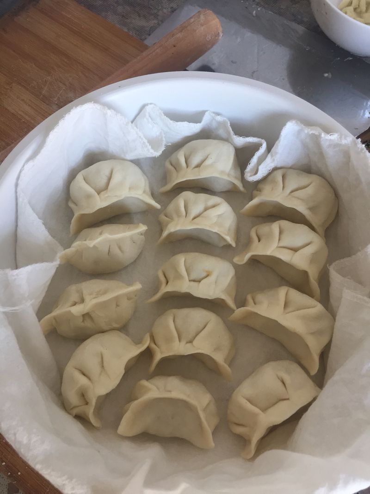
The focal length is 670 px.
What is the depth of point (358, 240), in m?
0.575
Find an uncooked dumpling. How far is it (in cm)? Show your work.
Location: (289, 322)
Edge pixels: (247, 297), (327, 343)
Span in pixels = sqrt((327 - 247)**2 + (343 - 297)**2) = 92 px
True span ~ 7.6 cm
Distance from the camera = focal length * true span / span in pixels = 670 * 7.6 / 92 = 55.3 cm
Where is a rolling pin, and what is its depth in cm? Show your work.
Location: (174, 49)
Edge pixels: (94, 88), (219, 22)
Span in pixels = sqrt((219 - 94)**2 + (88 - 22)**2) = 141 px
True span ~ 13.1 cm
Distance from the camera = focal length * true span / span in pixels = 670 * 13.1 / 141 = 62.2 cm
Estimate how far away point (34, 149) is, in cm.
56.2
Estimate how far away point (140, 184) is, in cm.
59.8
